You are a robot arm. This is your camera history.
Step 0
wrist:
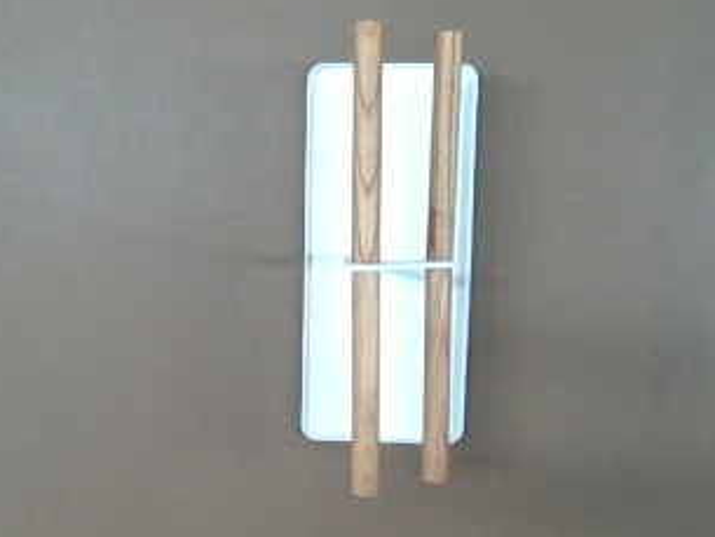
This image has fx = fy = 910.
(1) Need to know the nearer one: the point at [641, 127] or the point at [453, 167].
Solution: the point at [453, 167]
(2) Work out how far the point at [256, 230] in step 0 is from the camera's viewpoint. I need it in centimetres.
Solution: 59.0 centimetres
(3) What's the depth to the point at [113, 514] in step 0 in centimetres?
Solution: 59.6 centimetres
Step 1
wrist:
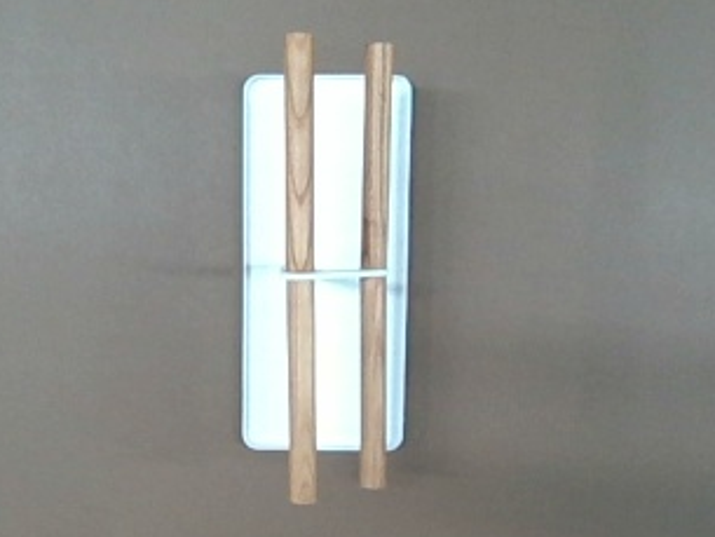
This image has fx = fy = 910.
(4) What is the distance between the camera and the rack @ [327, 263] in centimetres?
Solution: 51.4 centimetres
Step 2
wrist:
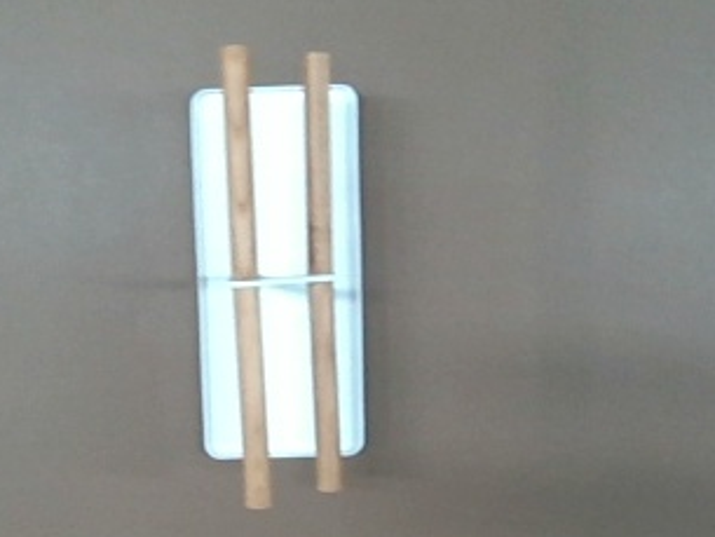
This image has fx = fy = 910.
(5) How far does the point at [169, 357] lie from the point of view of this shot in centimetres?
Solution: 59.2 centimetres
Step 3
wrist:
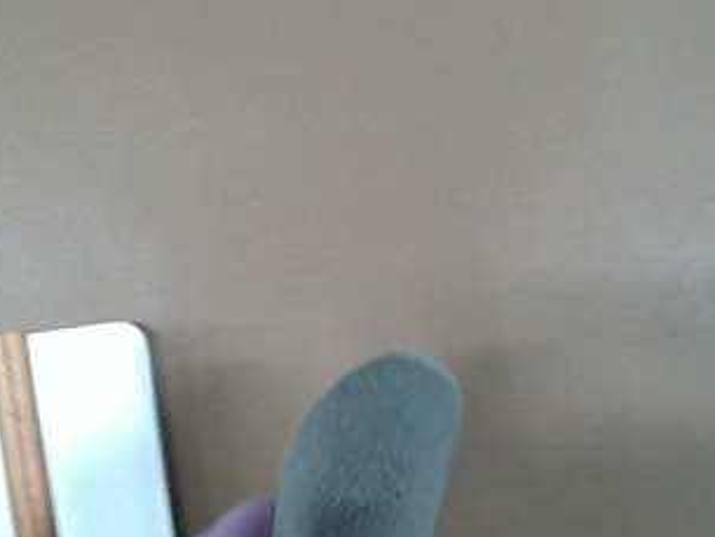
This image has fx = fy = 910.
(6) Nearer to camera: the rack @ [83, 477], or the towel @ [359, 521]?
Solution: the towel
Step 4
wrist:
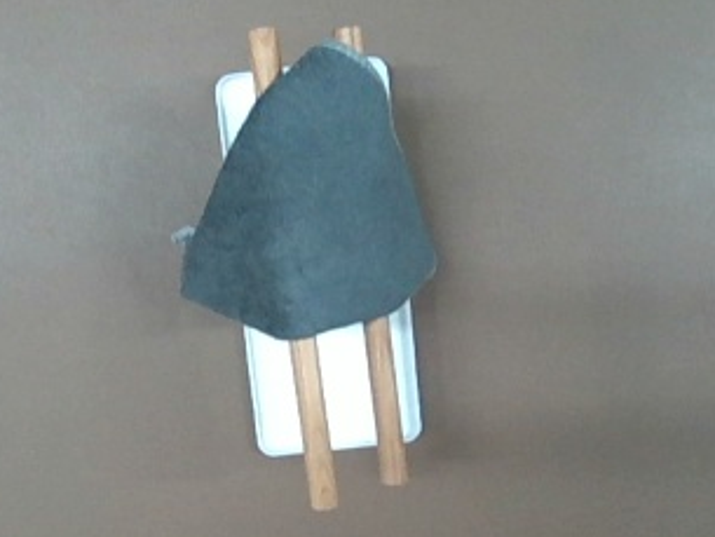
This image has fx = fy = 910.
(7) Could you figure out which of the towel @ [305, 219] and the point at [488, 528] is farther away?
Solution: the point at [488, 528]
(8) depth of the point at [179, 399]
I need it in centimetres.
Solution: 57.7 centimetres
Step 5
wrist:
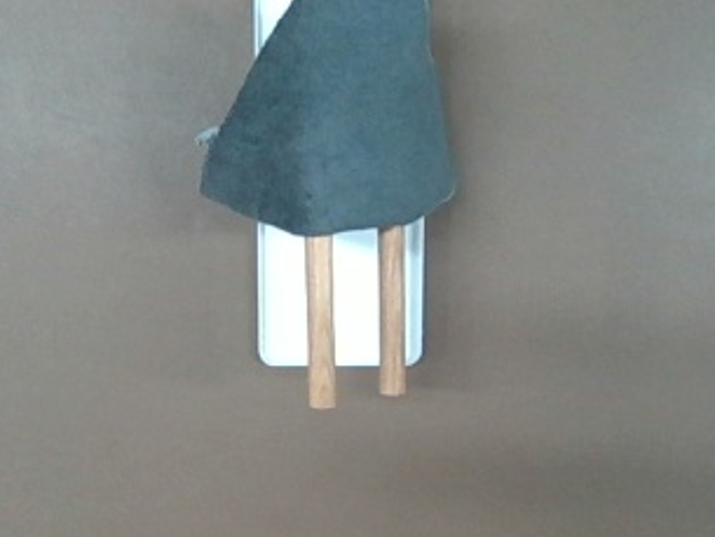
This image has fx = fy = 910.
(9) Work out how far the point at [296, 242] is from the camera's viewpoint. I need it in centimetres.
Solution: 57.0 centimetres
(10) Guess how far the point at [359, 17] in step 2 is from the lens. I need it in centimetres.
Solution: 60.0 centimetres
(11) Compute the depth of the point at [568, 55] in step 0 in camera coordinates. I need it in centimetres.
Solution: 58.8 centimetres
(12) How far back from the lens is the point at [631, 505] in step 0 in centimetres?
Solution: 59.7 centimetres
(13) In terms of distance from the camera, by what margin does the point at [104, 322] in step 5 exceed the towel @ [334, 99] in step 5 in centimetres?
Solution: 13.6 centimetres
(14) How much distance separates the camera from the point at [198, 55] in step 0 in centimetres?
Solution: 58.6 centimetres
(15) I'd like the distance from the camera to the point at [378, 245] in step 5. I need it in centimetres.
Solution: 49.6 centimetres
